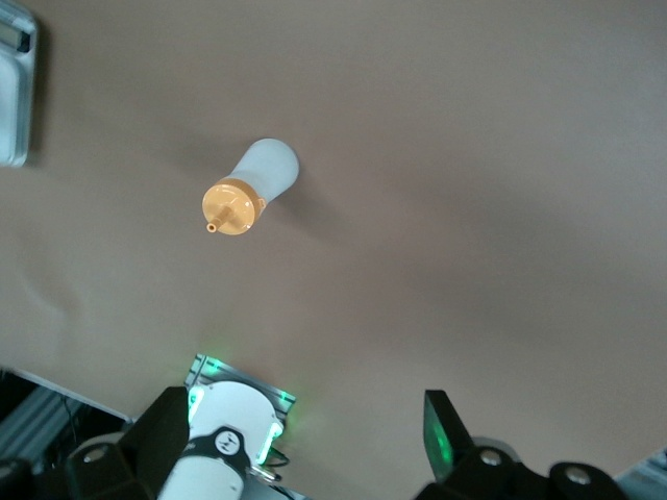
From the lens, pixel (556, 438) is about 696 mm away.
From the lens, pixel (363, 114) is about 483 mm away.
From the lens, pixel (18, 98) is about 496 mm away.
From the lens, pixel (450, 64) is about 445 mm away.
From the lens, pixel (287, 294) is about 625 mm away.
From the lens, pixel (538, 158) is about 481 mm away.
